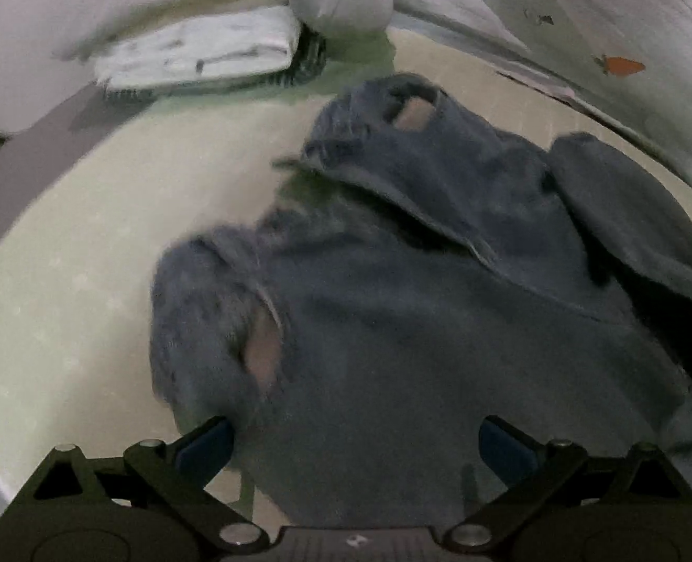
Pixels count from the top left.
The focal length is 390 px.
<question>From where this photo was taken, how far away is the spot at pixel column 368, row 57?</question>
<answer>17.5 inches.</answer>
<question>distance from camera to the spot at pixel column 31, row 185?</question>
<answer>11.3 inches.</answer>
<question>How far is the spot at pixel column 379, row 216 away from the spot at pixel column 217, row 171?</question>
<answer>5.5 inches.</answer>
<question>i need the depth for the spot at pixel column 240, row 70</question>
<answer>13.2 inches.</answer>
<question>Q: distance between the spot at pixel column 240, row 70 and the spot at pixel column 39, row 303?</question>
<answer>10.6 inches.</answer>
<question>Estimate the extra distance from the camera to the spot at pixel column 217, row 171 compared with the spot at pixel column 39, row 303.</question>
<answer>3.1 inches.</answer>
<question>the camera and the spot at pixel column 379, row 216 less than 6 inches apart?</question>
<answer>Nope.</answer>
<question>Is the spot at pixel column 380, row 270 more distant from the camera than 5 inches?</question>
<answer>Yep.</answer>
